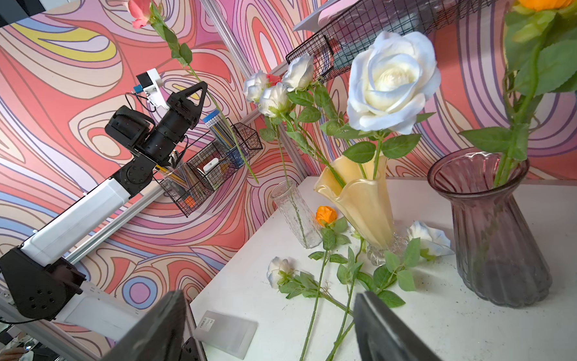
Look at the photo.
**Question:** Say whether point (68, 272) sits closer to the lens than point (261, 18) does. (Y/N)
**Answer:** Y

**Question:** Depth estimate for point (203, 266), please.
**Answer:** 85.5 cm

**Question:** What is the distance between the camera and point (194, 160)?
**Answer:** 79.2 cm

